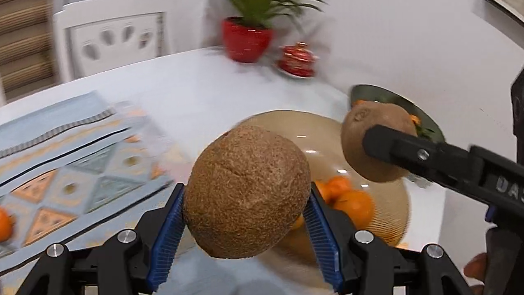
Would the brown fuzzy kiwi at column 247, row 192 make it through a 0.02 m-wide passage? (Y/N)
N
